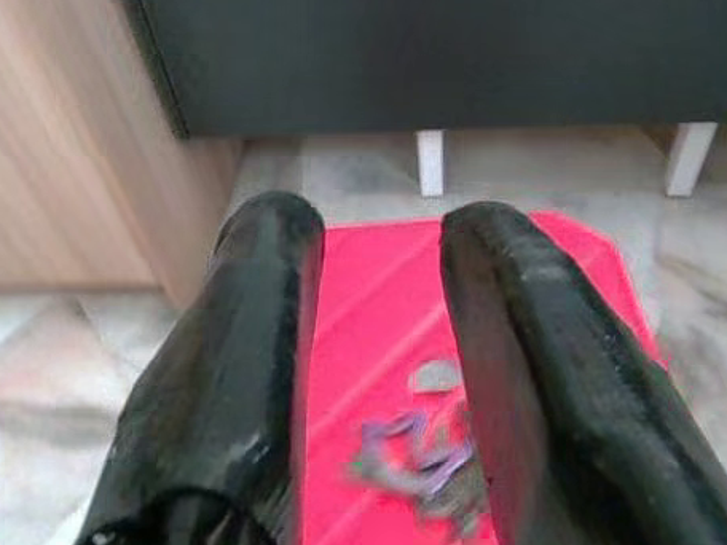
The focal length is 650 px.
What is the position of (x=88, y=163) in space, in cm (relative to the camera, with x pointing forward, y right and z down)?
(74.8, -32.3, -12.9)

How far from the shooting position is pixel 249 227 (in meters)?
0.084

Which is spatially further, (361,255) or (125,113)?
(125,113)

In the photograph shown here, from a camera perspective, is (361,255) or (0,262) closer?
(361,255)

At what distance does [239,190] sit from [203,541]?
3.759 ft

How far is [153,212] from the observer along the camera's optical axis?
0.863 metres

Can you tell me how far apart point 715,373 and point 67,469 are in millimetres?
857

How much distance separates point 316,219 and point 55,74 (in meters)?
0.667

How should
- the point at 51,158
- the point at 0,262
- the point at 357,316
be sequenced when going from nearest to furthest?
the point at 357,316 → the point at 51,158 → the point at 0,262

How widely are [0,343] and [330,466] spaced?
2.788 ft

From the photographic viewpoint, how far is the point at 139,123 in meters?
0.817

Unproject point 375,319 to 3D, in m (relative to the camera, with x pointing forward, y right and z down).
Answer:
(0.419, 0.007, 0.029)

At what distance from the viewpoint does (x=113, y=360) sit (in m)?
0.962

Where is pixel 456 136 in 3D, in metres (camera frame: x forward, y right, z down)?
(1.210, 0.175, -0.260)

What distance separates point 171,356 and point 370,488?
0.295m

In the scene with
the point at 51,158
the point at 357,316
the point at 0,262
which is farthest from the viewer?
the point at 0,262

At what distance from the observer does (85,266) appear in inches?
35.80

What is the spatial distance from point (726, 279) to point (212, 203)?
795mm

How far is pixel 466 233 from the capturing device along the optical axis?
0.091 metres

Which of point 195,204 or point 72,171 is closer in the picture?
point 72,171

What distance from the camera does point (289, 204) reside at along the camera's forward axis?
0.089 m

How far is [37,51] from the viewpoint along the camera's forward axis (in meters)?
0.628

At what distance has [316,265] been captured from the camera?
8.9 centimetres
